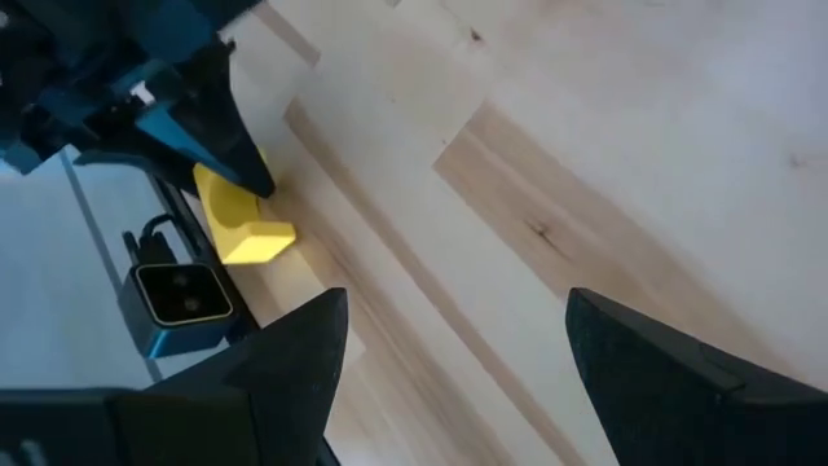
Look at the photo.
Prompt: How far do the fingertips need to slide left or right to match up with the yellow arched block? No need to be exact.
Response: Left by 10 cm.

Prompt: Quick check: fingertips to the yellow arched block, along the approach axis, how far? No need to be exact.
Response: 10 cm.

